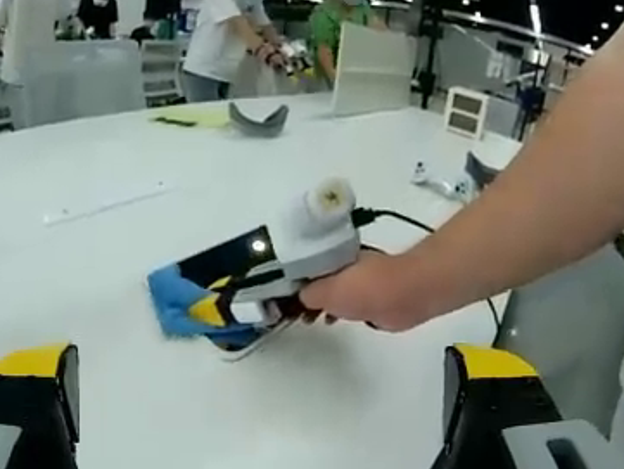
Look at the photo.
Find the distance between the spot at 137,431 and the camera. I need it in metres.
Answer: I'd estimate 0.251 metres.
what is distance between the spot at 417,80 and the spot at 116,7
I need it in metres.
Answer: Roughly 3.380 metres in a straight line.
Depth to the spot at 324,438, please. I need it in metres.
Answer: It's roughly 0.288 metres from the lens.
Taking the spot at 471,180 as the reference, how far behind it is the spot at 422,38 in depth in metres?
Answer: Around 1.217 metres deeper.
